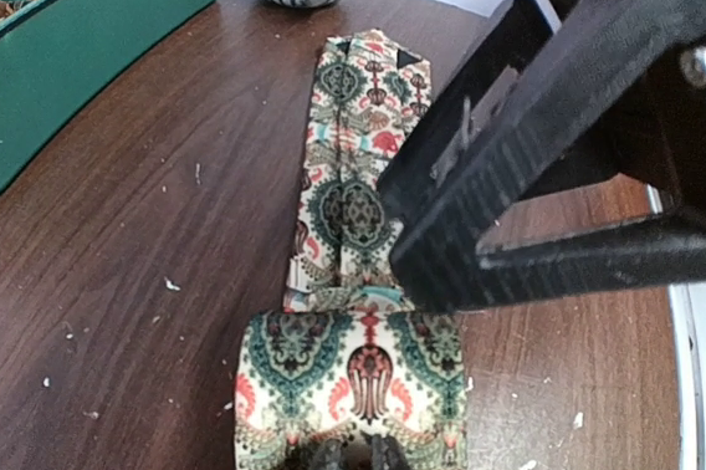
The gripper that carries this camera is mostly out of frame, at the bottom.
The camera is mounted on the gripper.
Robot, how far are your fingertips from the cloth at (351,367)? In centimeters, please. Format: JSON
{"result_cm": 2.2}
